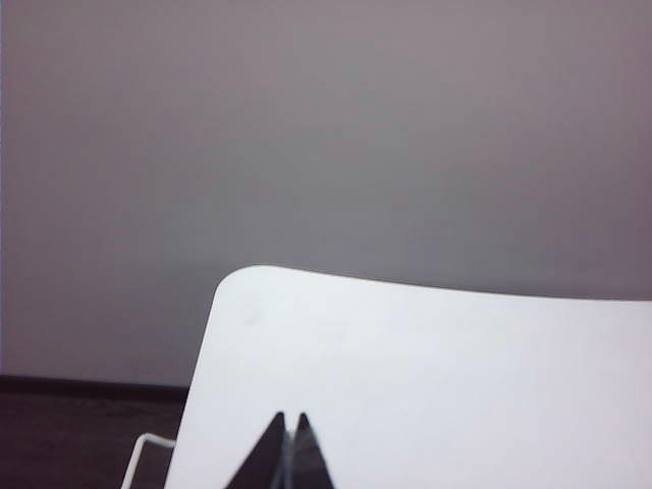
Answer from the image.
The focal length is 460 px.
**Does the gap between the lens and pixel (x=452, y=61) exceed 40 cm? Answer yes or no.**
yes

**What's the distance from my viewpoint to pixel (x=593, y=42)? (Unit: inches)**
about 27.0 in

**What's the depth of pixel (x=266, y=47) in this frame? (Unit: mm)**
about 678 mm

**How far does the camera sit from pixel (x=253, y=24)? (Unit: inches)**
about 26.0 in

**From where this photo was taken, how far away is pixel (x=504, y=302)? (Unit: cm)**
about 49.2 cm

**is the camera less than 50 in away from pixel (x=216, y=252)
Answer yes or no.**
yes

